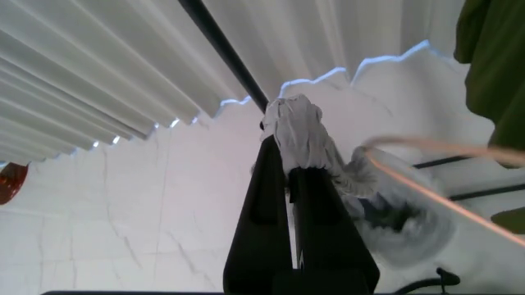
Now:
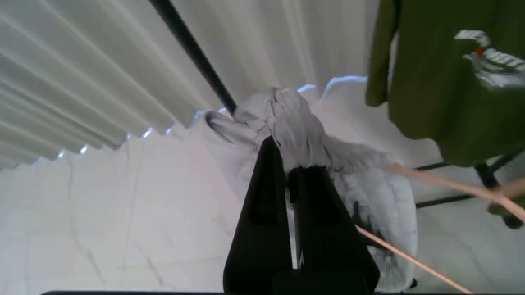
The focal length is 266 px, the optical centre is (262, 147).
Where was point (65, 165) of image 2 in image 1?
[100, 155]
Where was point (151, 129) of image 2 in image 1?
[177, 119]
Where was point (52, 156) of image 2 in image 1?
[88, 146]
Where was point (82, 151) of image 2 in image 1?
[114, 141]
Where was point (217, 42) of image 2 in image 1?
[241, 27]
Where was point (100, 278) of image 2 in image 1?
[136, 262]
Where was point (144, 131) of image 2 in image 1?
[171, 121]
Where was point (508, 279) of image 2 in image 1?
out of view
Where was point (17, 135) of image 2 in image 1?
[56, 128]
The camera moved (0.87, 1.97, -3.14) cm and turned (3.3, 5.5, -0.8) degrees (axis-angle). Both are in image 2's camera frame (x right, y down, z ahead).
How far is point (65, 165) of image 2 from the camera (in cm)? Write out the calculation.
Same point in image 1: (100, 155)
Lens distortion: small
With the camera's turn undone = (100, 155) rotated by (-3.3, -5.5, 0.8) degrees = (62, 169)
Parallax in y = 169 - 165 = 4 px, too small to triangulate
Estimated depth ~ 183.2 cm
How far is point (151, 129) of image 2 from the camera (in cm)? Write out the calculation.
Same point in image 1: (177, 119)
Lens distortion: small
With the camera's turn undone = (177, 119) rotated by (-3.3, -5.5, 0.8) degrees = (149, 132)
Parallax in y = 132 - 129 = 3 px, too small to triangulate
Estimated depth ~ 168.9 cm
